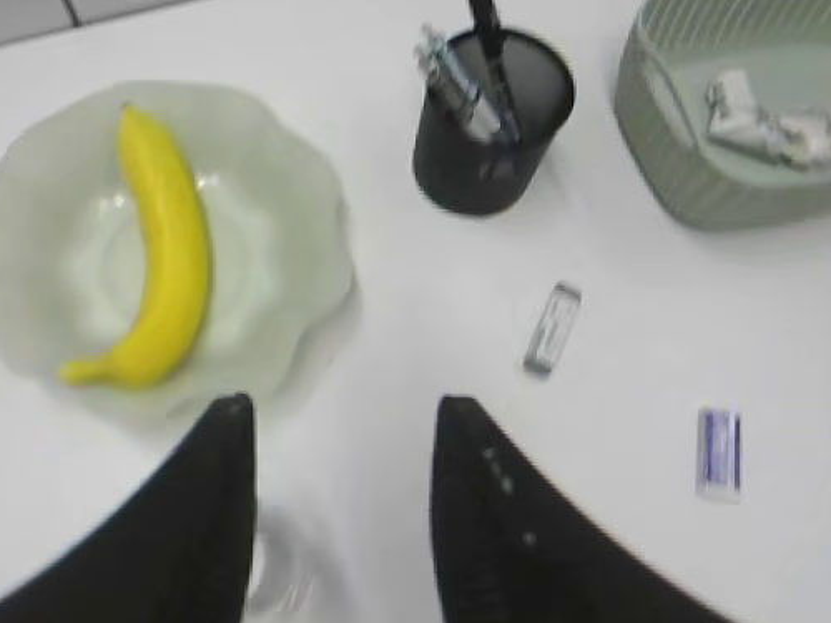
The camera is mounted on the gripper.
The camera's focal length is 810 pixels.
The plate at [54, 253] sits, compared with the pen holder at [471, 178], to the left in the photo.
To line up with the banana, the gripper should sidestep left.
Vertical direction in the photo, the banana to the pen holder at [471, 178]: up.
